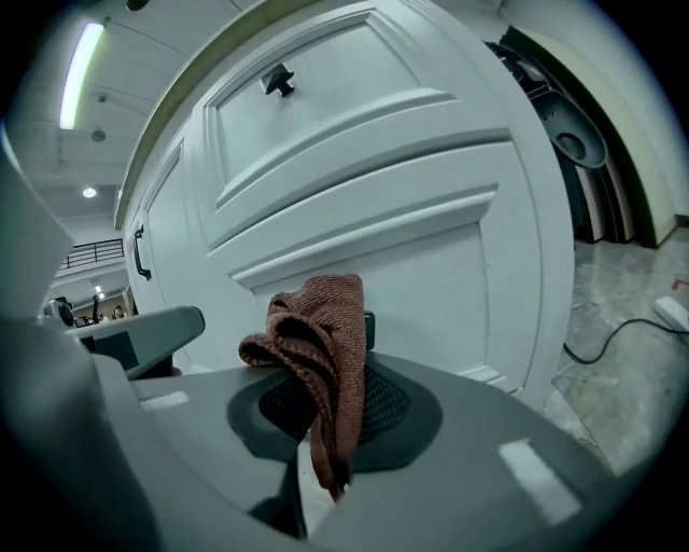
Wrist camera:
farthest of the surface at [291, 197] and the surface at [380, 391]: The surface at [291, 197].
the surface at [491, 242] / the bunched cloth @ [318, 339] distance: 0.13 m.
distance the surface at [380, 391] to the surface at [483, 286]: 0.10 m.
front-most of the surface at [483, 286], the surface at [225, 244]: The surface at [483, 286].
the bunched cloth @ [318, 339] distance from viewpoint: 0.08 m.
the surface at [303, 251] z-depth: 0.12 m.
